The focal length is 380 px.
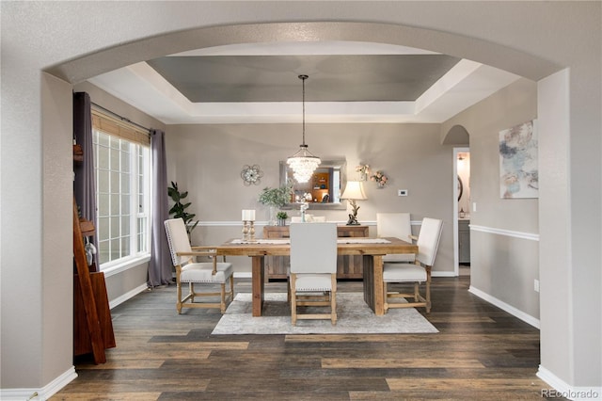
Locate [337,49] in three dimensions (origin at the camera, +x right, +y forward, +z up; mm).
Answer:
(336, 3543, 1400)

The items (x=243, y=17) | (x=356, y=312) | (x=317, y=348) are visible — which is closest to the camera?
(x=243, y=17)

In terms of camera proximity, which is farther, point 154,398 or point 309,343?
point 309,343

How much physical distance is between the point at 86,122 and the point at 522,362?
4.15 meters

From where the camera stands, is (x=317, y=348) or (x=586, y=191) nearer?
(x=586, y=191)

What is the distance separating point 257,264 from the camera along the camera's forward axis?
402 cm

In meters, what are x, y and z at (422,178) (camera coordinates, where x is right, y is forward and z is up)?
(1.96, 6.14, 0.36)

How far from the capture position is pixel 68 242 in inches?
104

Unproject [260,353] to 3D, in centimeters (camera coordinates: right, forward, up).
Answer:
(-32, 302, -121)

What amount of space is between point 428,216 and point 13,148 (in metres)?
5.41

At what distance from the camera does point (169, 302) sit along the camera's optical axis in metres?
4.50

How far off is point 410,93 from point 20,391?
5058 millimetres

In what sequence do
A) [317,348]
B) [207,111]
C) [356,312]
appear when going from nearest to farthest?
[317,348] → [356,312] → [207,111]

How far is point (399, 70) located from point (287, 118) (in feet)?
6.69

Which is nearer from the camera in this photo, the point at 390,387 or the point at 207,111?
the point at 390,387

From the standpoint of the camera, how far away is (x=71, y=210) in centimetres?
267

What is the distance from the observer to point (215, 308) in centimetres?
421

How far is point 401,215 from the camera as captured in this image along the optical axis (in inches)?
217

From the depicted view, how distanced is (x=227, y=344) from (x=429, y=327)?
73.2 inches

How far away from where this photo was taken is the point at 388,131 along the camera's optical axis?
6.11m

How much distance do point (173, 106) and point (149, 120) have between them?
2.11 feet

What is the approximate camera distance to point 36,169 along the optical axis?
238 centimetres

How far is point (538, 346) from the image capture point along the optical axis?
310 cm
